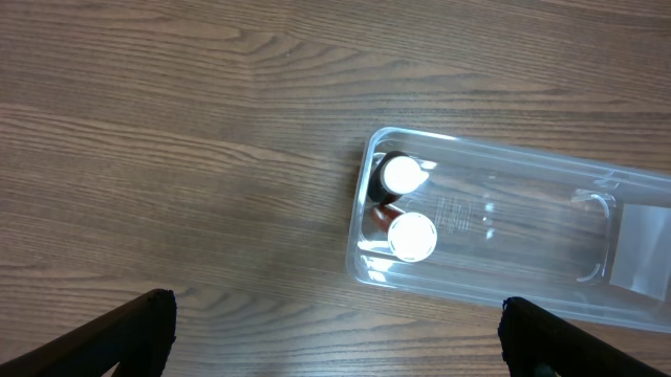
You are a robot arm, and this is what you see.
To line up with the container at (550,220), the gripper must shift right.
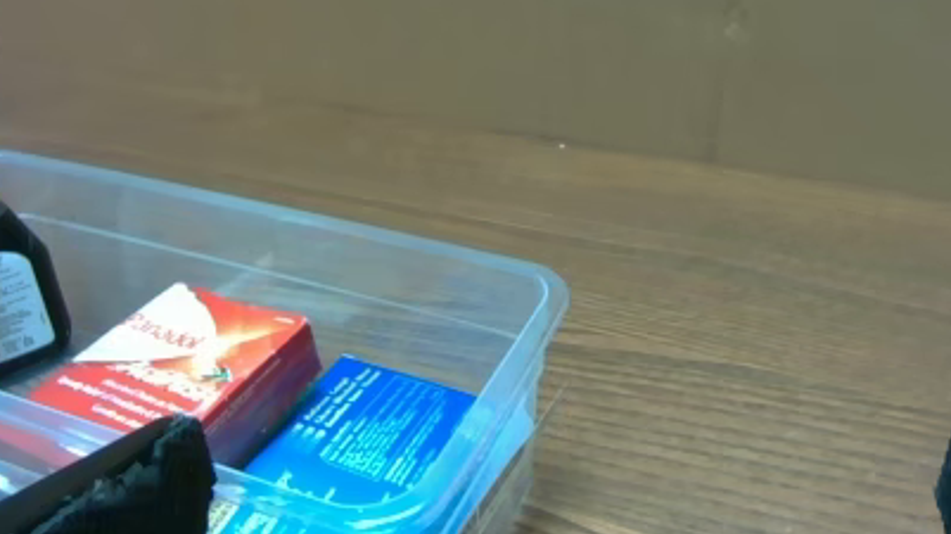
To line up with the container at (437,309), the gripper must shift left.
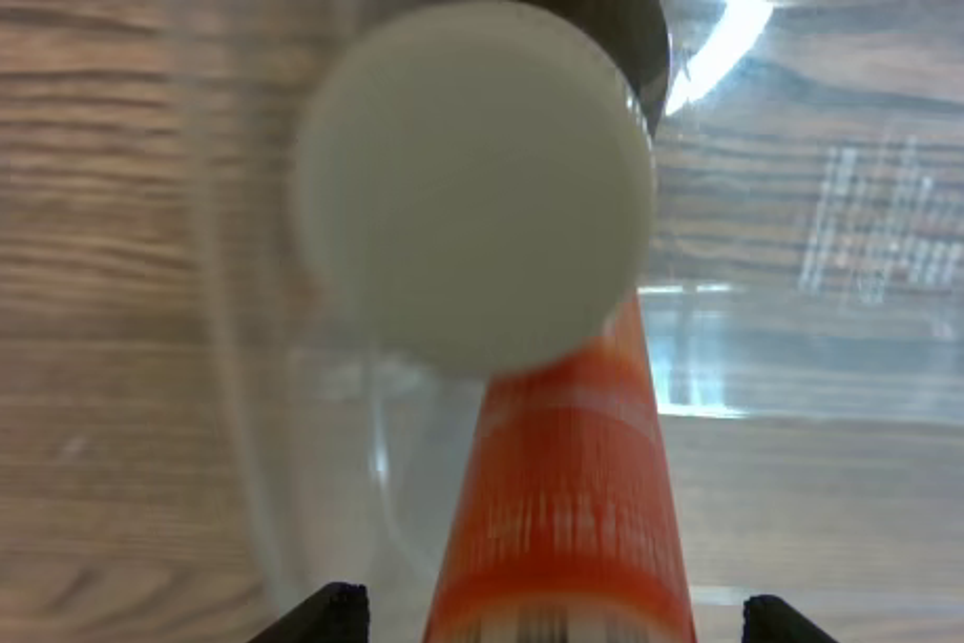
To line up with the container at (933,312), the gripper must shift right.
